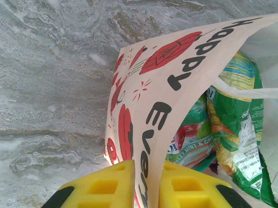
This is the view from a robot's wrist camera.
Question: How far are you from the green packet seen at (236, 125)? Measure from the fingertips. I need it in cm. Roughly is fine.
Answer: 10cm

